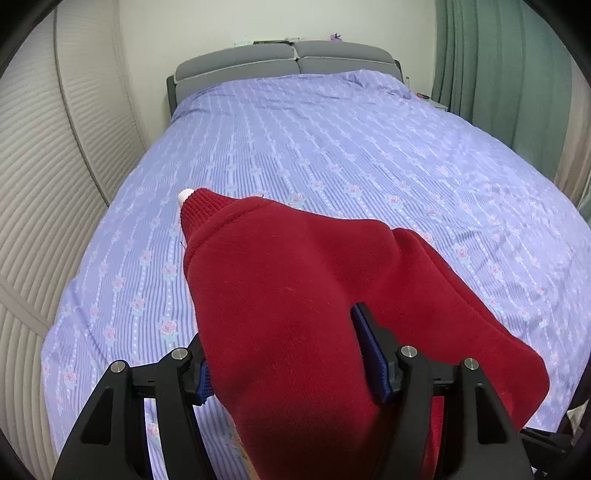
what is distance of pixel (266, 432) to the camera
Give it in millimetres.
60 millimetres.
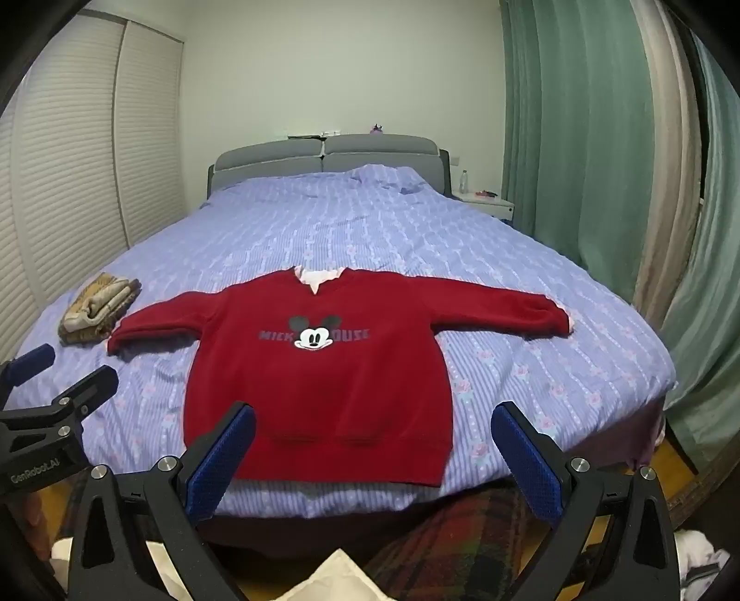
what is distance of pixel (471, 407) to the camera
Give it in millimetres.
324 millimetres.
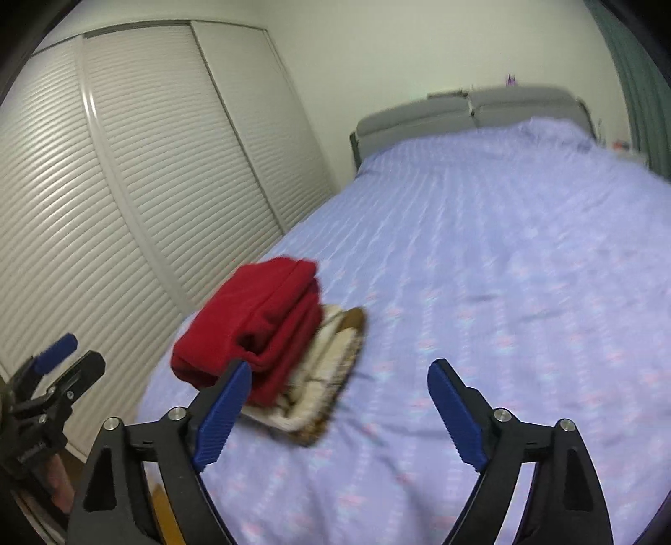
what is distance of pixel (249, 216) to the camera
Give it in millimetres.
1621 millimetres.
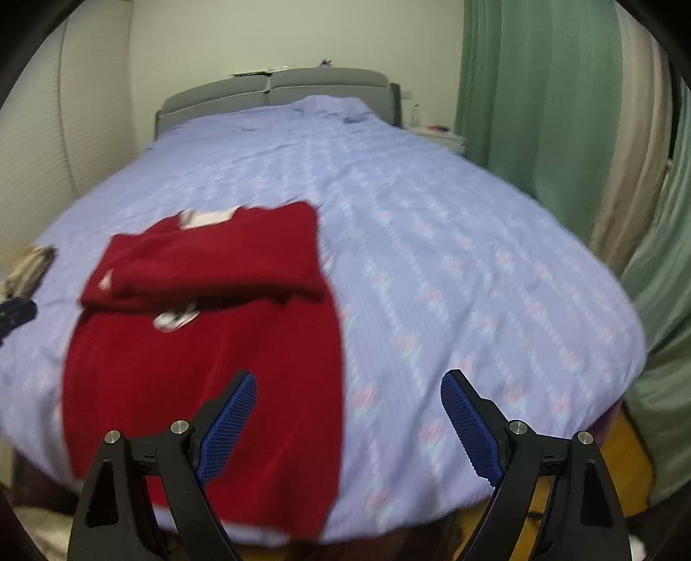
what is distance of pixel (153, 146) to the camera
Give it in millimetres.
1100 millimetres.
